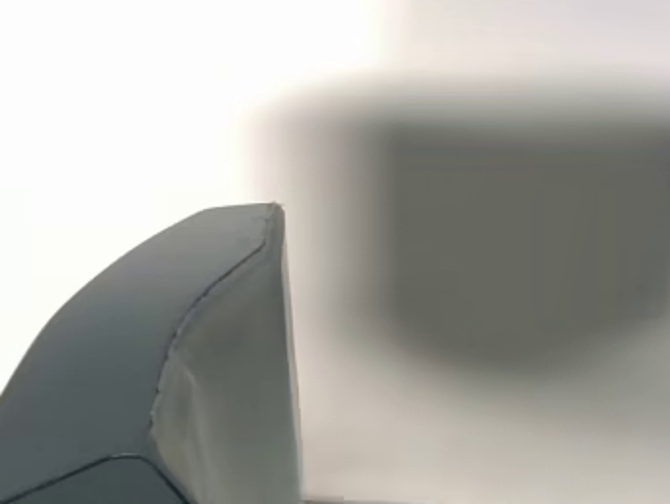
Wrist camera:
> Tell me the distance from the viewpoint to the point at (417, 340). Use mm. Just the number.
242
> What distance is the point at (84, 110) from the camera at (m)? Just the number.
0.208
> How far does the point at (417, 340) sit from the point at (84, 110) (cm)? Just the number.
12.1
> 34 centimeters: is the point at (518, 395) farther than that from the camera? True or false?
false
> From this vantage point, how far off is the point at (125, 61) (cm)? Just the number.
19.9
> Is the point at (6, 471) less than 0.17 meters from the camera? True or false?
true
